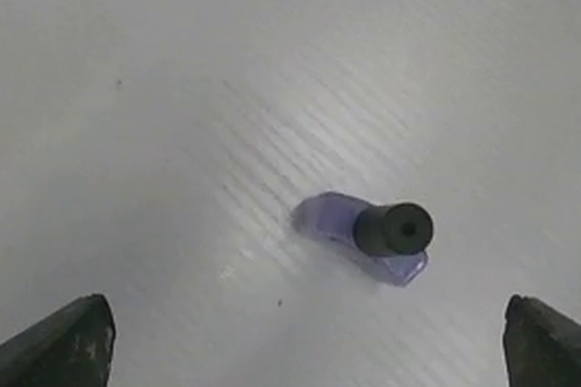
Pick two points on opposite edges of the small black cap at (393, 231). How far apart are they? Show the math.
True size ≈ 1.4 cm
Endpoints: (390, 206), (397, 255)
Apparent size = √((397 - 390)² + (255 - 206)²) = 49 px
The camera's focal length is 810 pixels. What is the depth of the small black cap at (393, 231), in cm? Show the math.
Depth = focal length × true size / apparent size = 810 × 1.4 / 49 = 23.1 cm
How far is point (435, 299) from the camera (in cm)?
29.1
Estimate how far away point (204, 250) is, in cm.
27.8
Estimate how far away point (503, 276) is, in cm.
29.5
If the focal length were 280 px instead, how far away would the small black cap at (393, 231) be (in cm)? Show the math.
Depth = focal length × true size / apparent size = 280 × 1.4 / 49 = 8.0 cm
